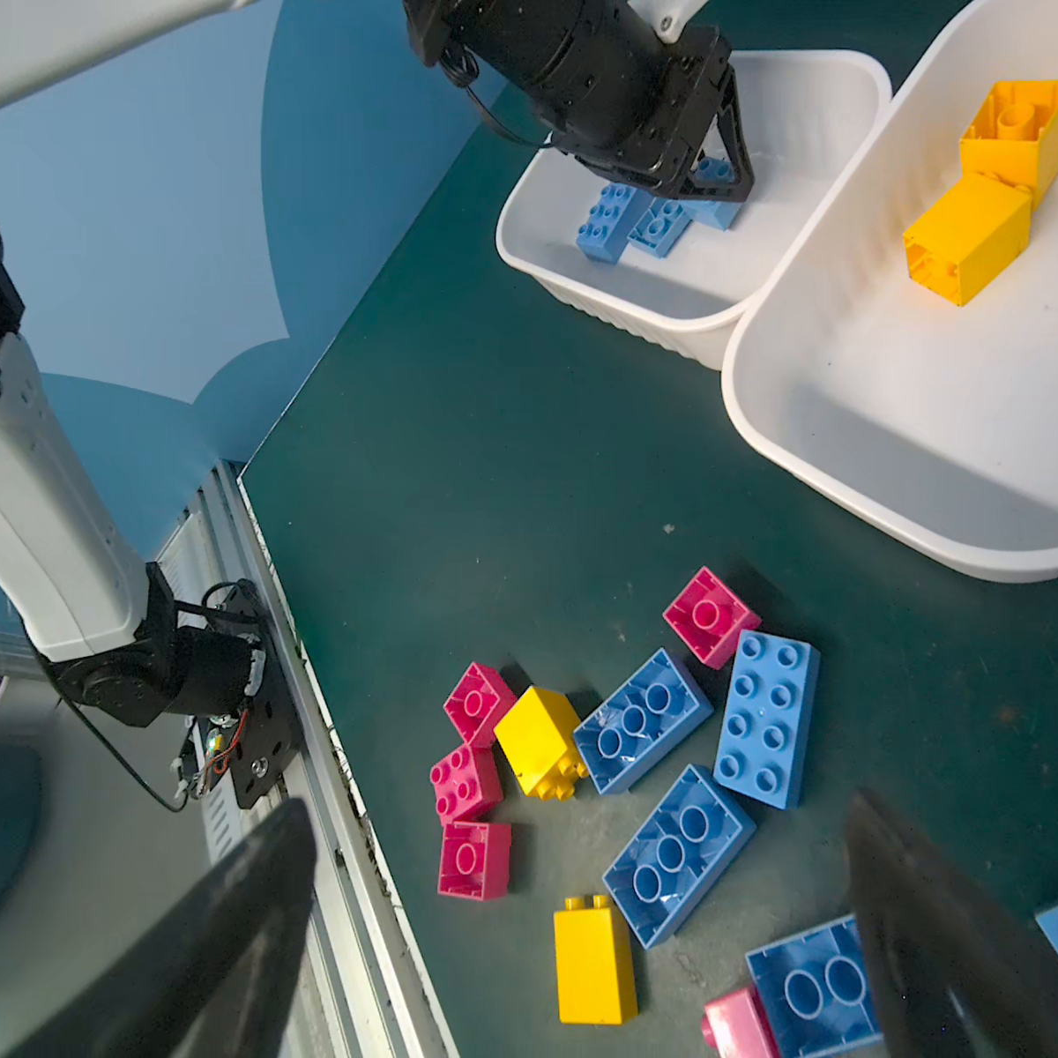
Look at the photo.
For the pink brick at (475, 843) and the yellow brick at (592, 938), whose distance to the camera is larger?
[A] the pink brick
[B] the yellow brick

A

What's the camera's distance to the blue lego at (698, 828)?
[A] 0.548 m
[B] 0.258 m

B

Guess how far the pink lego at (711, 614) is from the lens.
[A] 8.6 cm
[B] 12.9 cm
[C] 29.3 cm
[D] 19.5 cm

C

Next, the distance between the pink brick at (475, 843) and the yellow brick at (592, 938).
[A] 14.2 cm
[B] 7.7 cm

B

